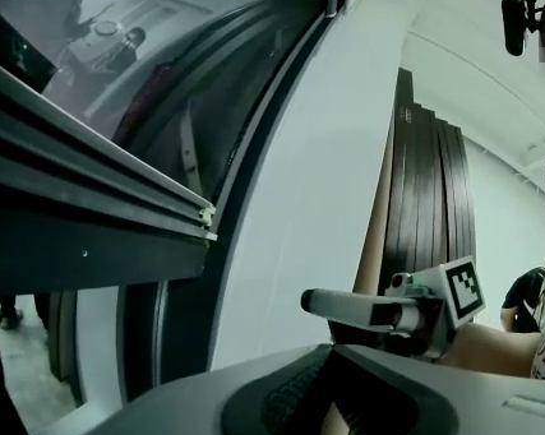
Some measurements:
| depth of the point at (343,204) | 14.4 inches |
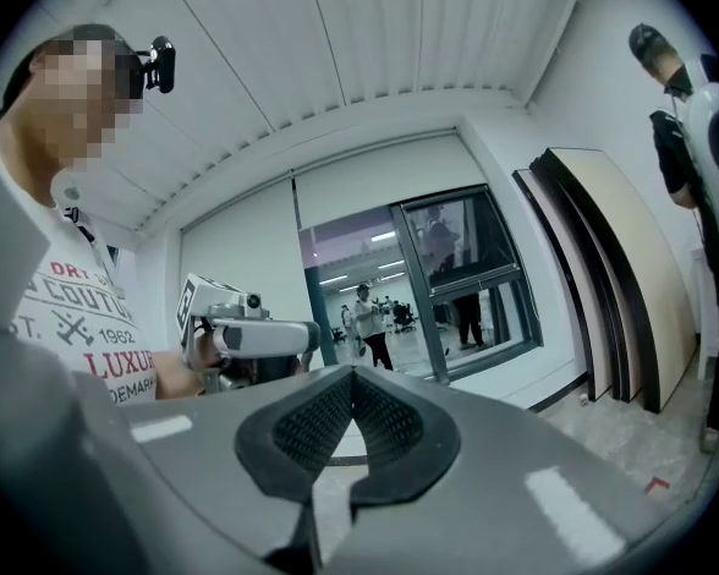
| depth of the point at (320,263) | 55.7 inches |
